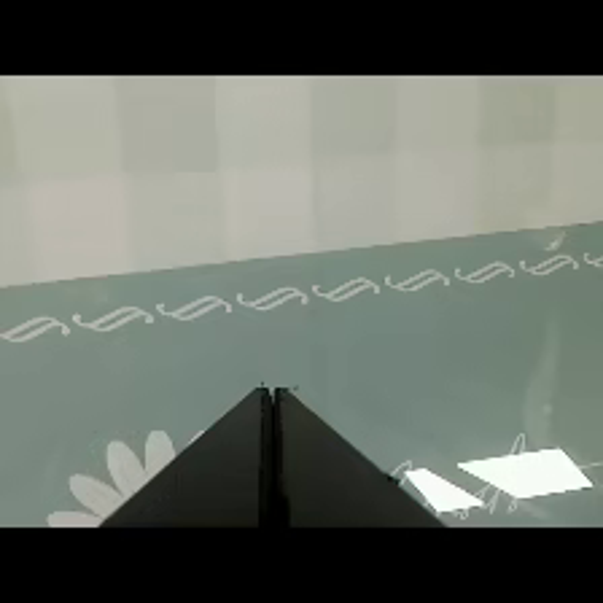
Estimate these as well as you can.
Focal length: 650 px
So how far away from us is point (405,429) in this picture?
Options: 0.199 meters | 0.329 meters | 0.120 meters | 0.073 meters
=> 0.329 meters
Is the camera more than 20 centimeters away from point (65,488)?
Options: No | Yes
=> Yes
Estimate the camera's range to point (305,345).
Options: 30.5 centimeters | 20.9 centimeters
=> 30.5 centimeters
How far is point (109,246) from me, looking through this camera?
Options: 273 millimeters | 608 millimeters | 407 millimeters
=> 273 millimeters
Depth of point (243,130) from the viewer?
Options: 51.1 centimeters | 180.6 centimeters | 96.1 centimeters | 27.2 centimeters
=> 27.2 centimeters
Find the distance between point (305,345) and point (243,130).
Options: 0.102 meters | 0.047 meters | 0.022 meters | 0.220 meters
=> 0.102 meters
